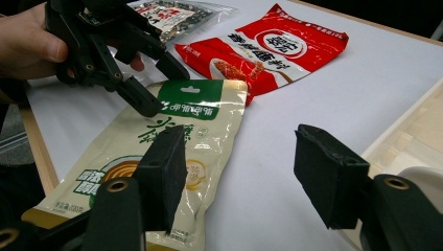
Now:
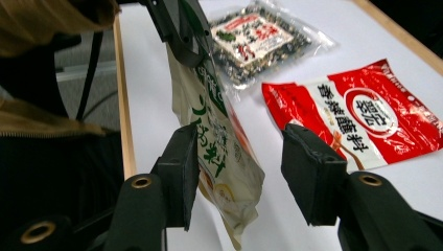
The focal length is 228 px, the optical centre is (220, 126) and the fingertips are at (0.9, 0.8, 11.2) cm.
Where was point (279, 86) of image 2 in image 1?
[191, 43]
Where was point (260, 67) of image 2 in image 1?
[170, 37]
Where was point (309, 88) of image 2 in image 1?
[221, 37]
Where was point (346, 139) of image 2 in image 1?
[268, 64]
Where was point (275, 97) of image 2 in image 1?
[190, 51]
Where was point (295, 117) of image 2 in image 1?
[212, 58]
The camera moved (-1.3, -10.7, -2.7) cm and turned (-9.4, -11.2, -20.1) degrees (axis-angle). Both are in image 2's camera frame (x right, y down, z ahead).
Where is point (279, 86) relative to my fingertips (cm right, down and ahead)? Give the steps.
In image 1: (191, 43)
Lens distortion: small
With the camera's turn undone = (191, 43) rotated by (9.4, 11.2, 20.1) degrees = (274, 0)
Parallax in y = 0 − 86 = -86 px
Pixels from centre = 0 − 126 = -126 px
Depth = (focal length × move down − pixels from centre × move ahead) / parallax = (228 × (-10.7) − (-126) × (-2.7)) / (-86) = (-2439.6 − 340.2) / (-86) = -2779.8 / (-86) = 32.3 cm
Right of the camera = (x − centre x) × depth / focal length = (279 − 220) × 32.3 / 228 = 8.4 cm
Down from the camera = (y − centre y) × depth / focal length = (86 − 126) × 32.3 / 228 = -5.7 cm
From the fingertips = (right, down, depth) − fingertips = (8.4, -5.7, 32.3) − (0.9, 0.8, 11.2) = (7.5, -6.5, 21.1) cm
Would the fingertips close on that exact spot? no
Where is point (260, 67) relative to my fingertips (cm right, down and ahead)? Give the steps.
In image 1: (170, 37)
Lens distortion: small
With the camera's turn undone = (170, 37) rotated by (9.4, 11.2, 20.1) degrees = (255, -13)
Parallax in y = -13 − 67 = -80 px
Pixels from centre = -13 − 126 = -139 px
Depth = (focal length × move down − pixels from centre × move ahead) / parallax = (228 × (-10.7) − (-139) × (-2.7)) / (-80) = (-2439.6 − 375.3) / (-80) = -2814.9 / (-80) = 35.2 cm
Right of the camera = (x − centre x) × depth / focal length = (260 − 220) × 35.2 / 228 = 6.2 cm
Down from the camera = (y − centre y) × depth / focal length = (67 − 126) × 35.2 / 228 = -9.1 cm
From the fingertips = (right, down, depth) − fingertips = (6.2, -9.1, 35.2) − (0.9, 0.8, 11.2) = (5.3, -9.9, 24.0) cm
Would the fingertips close on that exact spot? no
